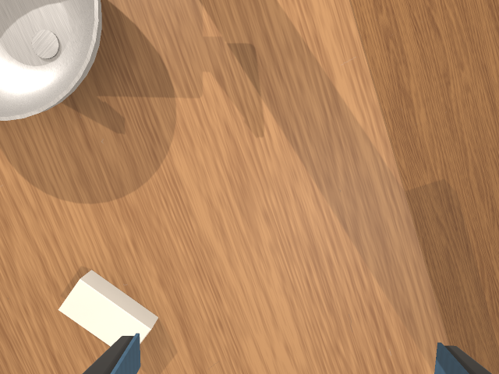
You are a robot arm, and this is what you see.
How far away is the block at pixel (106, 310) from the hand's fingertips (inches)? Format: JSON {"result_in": 10.9}
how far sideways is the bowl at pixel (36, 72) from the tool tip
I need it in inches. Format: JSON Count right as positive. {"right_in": -8.4}
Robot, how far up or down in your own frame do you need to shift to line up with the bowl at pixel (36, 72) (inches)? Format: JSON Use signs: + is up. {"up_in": 5.0}
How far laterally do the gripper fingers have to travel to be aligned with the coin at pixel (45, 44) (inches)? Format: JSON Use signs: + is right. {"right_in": -7.9}
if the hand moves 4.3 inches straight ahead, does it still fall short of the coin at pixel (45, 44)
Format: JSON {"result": true}
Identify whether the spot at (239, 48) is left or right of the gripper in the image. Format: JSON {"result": "left"}
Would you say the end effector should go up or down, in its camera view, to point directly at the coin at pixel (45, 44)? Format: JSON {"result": "up"}
